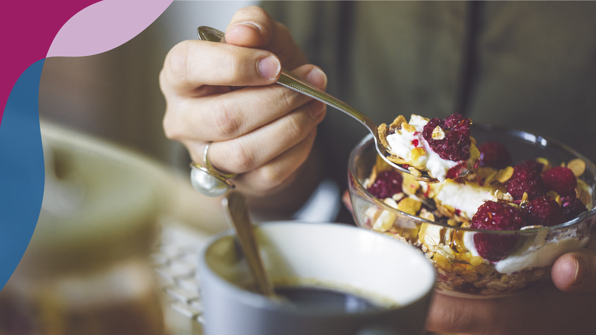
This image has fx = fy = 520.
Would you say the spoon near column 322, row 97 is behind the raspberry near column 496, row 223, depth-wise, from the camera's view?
yes
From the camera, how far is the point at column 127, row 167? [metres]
0.269 metres
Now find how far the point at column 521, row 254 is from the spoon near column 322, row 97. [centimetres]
11.0 centimetres
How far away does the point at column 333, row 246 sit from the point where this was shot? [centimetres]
16.6 centimetres
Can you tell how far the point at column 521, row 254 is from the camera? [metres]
0.204 metres
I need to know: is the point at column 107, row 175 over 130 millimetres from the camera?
yes
